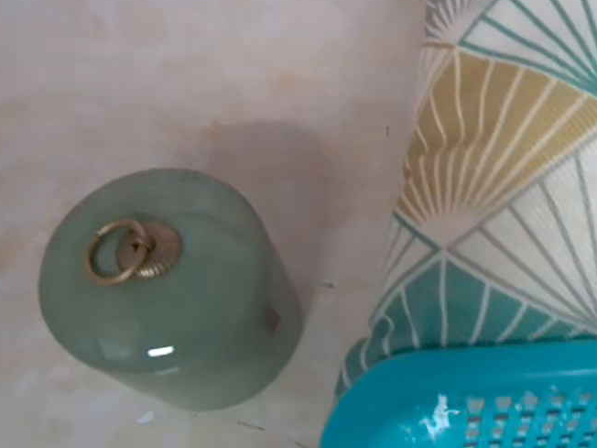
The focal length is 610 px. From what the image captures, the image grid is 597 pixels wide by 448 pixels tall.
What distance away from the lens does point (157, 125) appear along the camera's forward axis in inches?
15.66

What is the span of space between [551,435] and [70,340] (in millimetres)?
187

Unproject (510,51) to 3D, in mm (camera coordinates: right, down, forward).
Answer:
(76, -60, 216)

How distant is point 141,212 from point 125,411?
0.364 ft

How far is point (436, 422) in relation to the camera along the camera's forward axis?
23.2 cm

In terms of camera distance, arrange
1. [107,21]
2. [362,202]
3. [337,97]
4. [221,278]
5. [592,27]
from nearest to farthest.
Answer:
1. [592,27]
2. [221,278]
3. [362,202]
4. [337,97]
5. [107,21]

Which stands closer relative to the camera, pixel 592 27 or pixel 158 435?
pixel 592 27

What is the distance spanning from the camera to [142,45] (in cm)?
42.3

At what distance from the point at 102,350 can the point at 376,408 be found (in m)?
0.104

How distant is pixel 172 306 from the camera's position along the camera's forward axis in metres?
0.255

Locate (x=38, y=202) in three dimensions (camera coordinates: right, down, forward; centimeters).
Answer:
(-12.4, -1.0, 38.8)

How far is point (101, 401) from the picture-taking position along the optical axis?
0.339 metres

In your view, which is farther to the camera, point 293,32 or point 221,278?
point 293,32

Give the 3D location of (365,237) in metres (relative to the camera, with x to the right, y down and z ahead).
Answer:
(0.038, 0.007, 0.349)

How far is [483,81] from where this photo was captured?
8.64 inches

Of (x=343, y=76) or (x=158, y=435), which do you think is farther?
(x=343, y=76)

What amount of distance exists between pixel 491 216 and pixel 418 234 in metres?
0.028

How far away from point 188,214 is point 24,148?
0.568 feet

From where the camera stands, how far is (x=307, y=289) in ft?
1.126

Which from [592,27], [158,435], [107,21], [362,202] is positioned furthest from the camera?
[107,21]

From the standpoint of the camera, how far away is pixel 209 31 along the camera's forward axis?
1.380ft

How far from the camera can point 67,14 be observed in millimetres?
439

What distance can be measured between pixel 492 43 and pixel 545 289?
0.089 metres
